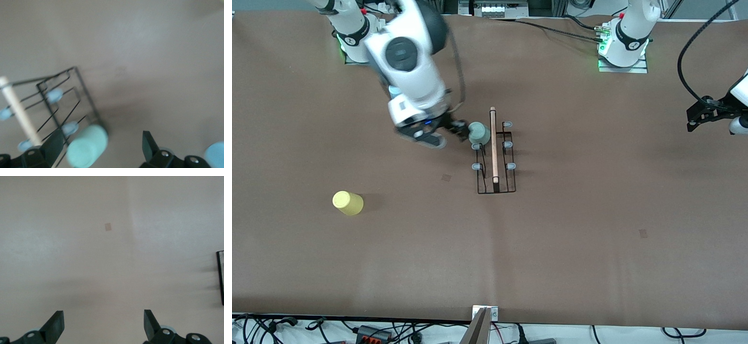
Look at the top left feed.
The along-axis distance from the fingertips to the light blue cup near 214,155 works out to 186 mm.
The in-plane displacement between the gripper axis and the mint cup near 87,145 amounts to 38 mm left and 70 mm down.
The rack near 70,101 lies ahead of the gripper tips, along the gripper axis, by 234 mm.
